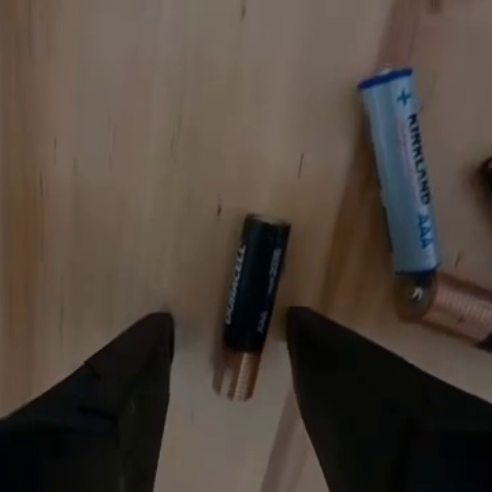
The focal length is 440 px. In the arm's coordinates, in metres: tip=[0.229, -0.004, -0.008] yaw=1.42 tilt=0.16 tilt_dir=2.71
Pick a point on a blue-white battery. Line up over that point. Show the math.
Blue-white battery: pixel (406, 192)
Spot straight below the gripper: (225, 327)
Gap right in the image ~ 0.035 m
Gap up in the image ~ 0.035 m
Image right, in the arm's axes = (cos(yaw), sin(yaw)) = (cos(1.42), sin(1.42)) = (0.150, 0.989)
Image up, in the arm's axes = (-sin(yaw), cos(yaw)) = (-0.989, 0.150)
Move = gap right * image right + gap up * image up = 0.035 * (0.150, 0.989) + 0.035 * (-0.989, 0.150) = (-0.029, 0.040) m
Target = tip + move = (0.229, -0.004) + (-0.029, 0.040) = (0.200, 0.036) m
Length of the move = sqrt((-0.029)**2 + 0.040**2) = 0.049 m
Lined up to begin with (within 0.02 m)? 0.049 >= 0.02, so no
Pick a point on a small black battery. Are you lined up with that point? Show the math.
Small black battery: pixel (253, 301)
Spot straight below the gripper: (225, 327)
Gap right in the image ~ 0.005 m
Gap up in the image ~ 0.009 m
Image right, in the arm's axes = (cos(yaw), sin(yaw)) = (cos(1.42), sin(1.42)) = (0.150, 0.989)
Image up, in the arm's axes = (-sin(yaw), cos(yaw)) = (-0.989, 0.150)
Move = gap right * image right + gap up * image up = 0.005 * (0.150, 0.989) + 0.009 * (-0.989, 0.150) = (-0.008, 0.006) m
Target = tip + move = (0.229, -0.004) + (-0.008, 0.006) = (0.221, 0.002) m
Length of the move = sqrt((-0.008)**2 + 0.006**2) = 0.010 m
Lined up (within 0.02 m)? 0.010 < 0.02, so yes
